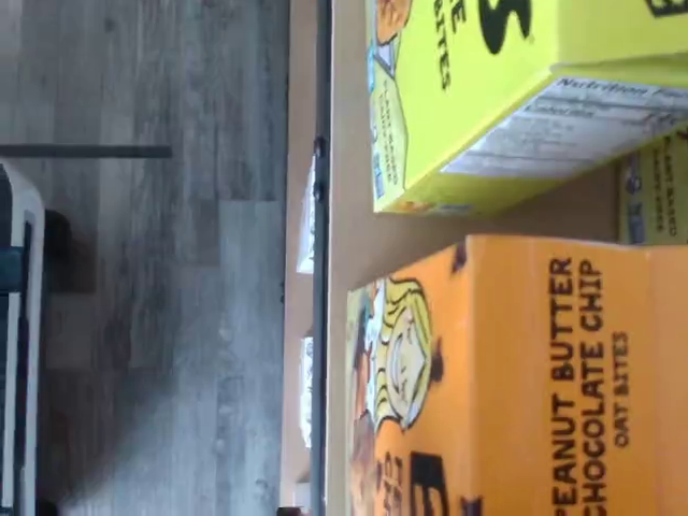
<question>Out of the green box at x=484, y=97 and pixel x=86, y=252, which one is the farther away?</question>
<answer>pixel x=86, y=252</answer>
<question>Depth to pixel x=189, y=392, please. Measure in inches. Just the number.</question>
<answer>37</answer>
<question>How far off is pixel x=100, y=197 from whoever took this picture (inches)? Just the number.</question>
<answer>38</answer>
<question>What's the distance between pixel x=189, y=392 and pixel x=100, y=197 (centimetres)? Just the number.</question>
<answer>32</answer>
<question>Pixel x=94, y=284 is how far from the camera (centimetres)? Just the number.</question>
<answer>95</answer>
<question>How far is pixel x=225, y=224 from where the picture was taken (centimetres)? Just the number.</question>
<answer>98</answer>
